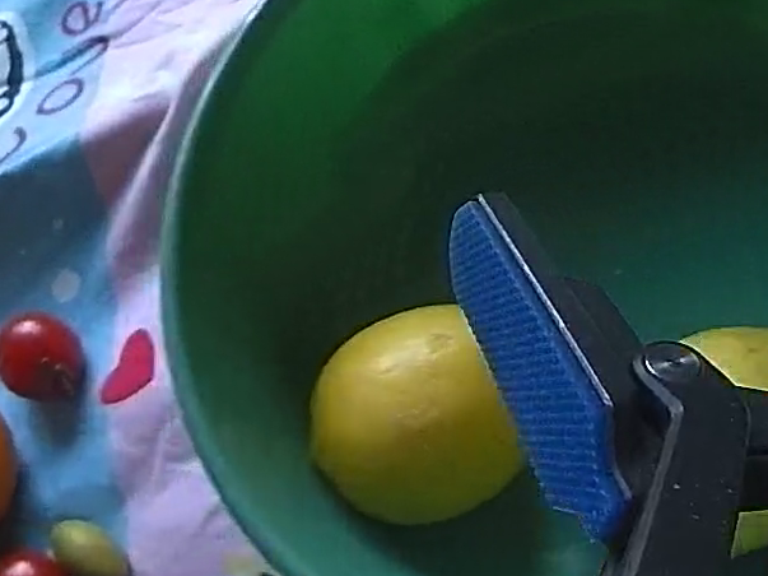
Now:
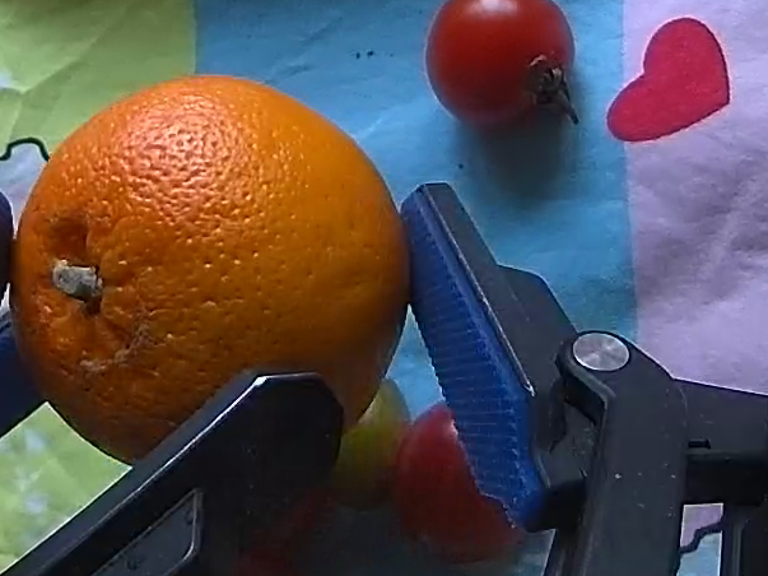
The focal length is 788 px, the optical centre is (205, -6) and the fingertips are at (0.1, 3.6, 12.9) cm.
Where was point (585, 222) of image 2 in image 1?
[91, 451]
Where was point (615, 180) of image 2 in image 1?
[104, 426]
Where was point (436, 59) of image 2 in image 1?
out of view
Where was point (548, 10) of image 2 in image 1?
[61, 331]
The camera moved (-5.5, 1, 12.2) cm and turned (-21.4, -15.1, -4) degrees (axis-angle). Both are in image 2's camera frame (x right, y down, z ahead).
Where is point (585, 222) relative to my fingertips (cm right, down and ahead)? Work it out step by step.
In image 1: (91, 451)
Lens distortion: too large to triangulate
Estimated depth ≈ 14.1 cm
Right of the camera ≈ 7.7 cm
Down from the camera ≈ 4.6 cm
From the fingertips = (right, down, depth) - fingertips = (7.7, 4.6, 14.1) - (0.1, 3.6, 12.9) = (7.6, 1.0, 1.2) cm
If I closed now, would that point be between the fingertips? no
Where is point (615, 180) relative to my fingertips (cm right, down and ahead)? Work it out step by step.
In image 1: (104, 426)
Lens distortion: too large to triangulate
Estimated depth ≈ 13.9 cm
Right of the camera ≈ 8.2 cm
Down from the camera ≈ 3.7 cm
From the fingertips = (right, down, depth) - fingertips = (8.2, 3.7, 13.9) - (0.1, 3.6, 12.9) = (8.1, 0.1, 1.0) cm
If I closed now, would that point be between the fingertips? no
